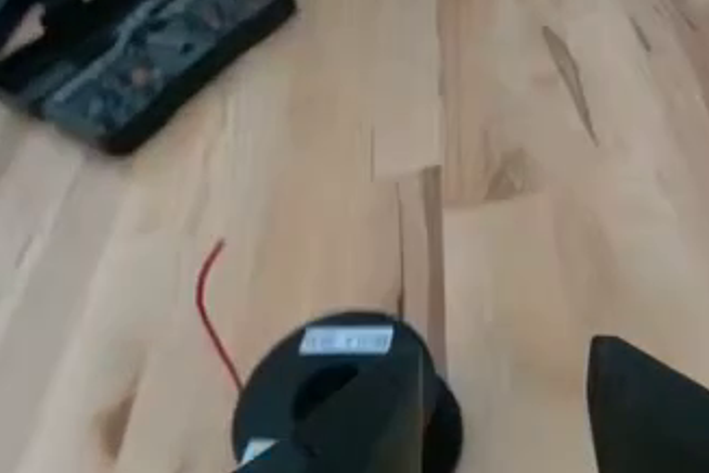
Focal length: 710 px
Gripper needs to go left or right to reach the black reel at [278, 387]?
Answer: Left for the black reel at [278, 387].
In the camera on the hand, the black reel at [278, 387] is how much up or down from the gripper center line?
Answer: Offset is 0.06 m down.
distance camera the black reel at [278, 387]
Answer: 0.23 m or so.
